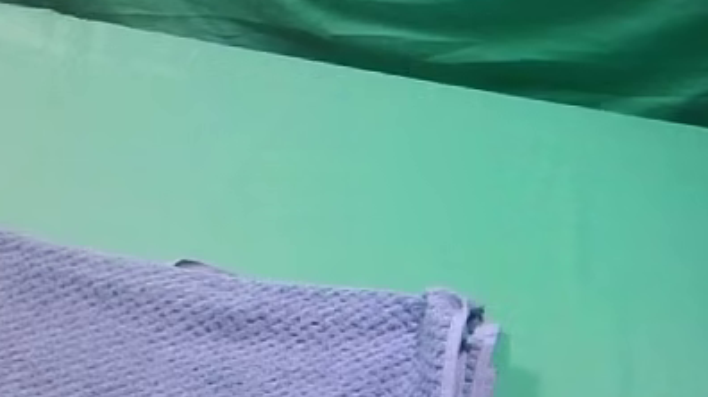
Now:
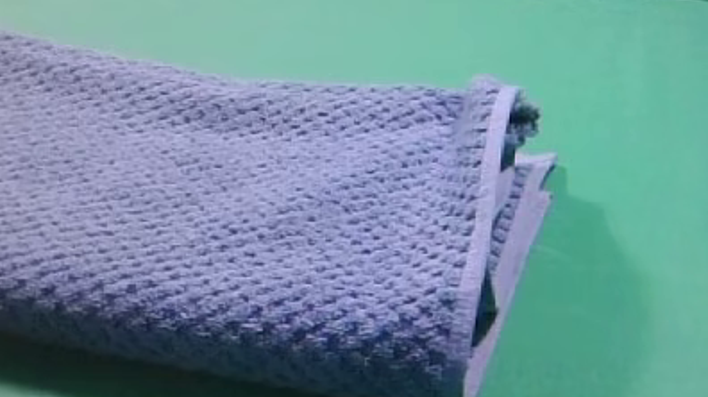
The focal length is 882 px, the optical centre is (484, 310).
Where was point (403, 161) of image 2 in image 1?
[381, 377]
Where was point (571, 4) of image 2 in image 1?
[513, 131]
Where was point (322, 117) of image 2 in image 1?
[315, 326]
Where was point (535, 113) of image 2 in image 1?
[481, 310]
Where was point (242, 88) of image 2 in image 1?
[248, 294]
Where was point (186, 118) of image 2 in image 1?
[207, 329]
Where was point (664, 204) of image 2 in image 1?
[585, 369]
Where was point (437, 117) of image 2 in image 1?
[404, 324]
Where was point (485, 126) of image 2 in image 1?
[441, 362]
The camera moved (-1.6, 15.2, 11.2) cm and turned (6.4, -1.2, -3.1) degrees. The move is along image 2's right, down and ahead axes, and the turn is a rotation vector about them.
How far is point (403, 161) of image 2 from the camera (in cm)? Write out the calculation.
In image 1: (381, 377)
Lens distortion: small
Corrected for the turn = (381, 377) rotated by (-6.4, 1.2, 3.1) degrees = (392, 472)
Parallax in y = 472 - 161 = 311 px
Pixels from centre = 472 - 310 = 162 px
Depth = (focal length · move down - pixels from centre · move ahead) / parallax = (882 · 15.2 - 162 · 11.2) / 311 = (13406.4 - 1814.4) / 311 = 11592 / 311 = 37.3 cm
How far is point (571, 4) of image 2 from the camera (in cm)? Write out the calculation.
In image 1: (513, 131)
Lens distortion: small
Corrected for the turn = (513, 131) rotated by (-6.4, 1.2, 3.1) degrees = (538, 234)
Parallax in y = 234 - 4 = 230 px
Pixels from centre = 234 - 310 = -76 px
Depth = (focal length · move down - pixels from centre · move ahead) / parallax = (882 · 15.2 - (-76) · 11.2) / 230 = (13406.4 - (-851.2)) / 230 = 14257.6 / 230 = 62.0 cm
